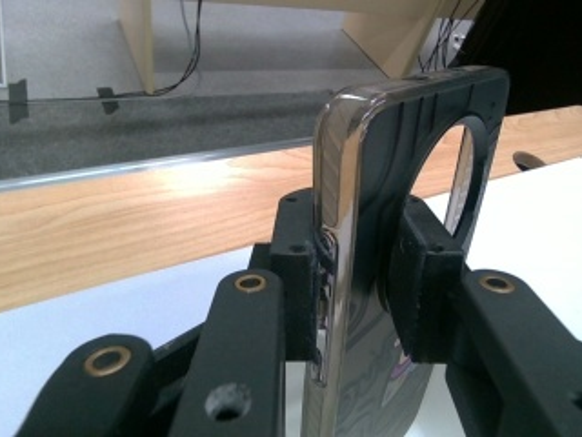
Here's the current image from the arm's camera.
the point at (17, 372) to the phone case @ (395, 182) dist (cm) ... 20.0
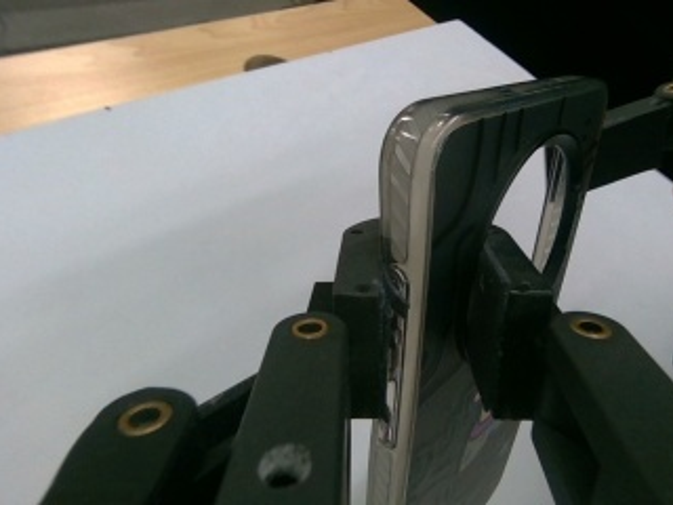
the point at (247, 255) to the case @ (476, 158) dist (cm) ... 21.6
